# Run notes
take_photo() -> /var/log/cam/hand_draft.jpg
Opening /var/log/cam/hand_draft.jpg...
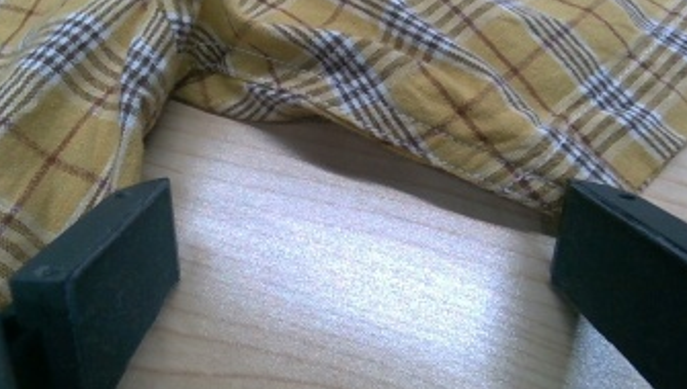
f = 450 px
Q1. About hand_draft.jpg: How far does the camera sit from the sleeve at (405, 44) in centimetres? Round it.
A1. 11 centimetres

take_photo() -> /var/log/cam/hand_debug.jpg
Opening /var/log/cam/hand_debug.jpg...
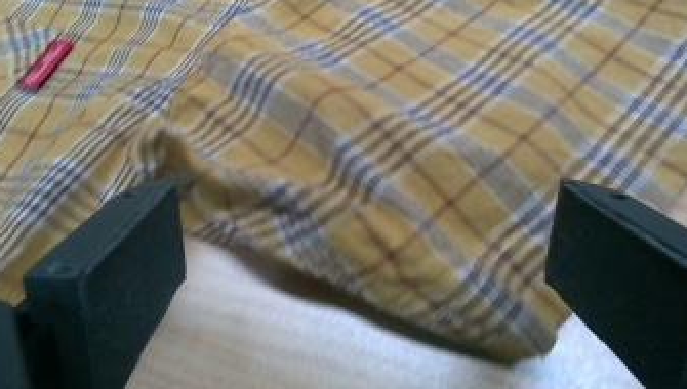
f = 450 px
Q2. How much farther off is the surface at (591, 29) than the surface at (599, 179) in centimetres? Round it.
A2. 4 centimetres

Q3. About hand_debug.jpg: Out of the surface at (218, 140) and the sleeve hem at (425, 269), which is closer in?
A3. the sleeve hem at (425, 269)

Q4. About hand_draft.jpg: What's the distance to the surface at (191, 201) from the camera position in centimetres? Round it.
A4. 11 centimetres

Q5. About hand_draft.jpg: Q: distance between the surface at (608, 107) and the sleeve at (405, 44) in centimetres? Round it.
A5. 6 centimetres

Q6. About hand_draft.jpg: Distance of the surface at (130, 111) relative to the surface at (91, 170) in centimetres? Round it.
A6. 2 centimetres

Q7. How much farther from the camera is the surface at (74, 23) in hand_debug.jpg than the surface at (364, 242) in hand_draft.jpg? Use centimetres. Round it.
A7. 7 centimetres

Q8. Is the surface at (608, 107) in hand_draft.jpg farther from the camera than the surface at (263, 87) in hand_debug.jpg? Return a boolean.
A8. false

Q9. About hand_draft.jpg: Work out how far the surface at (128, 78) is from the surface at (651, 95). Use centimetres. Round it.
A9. 14 centimetres

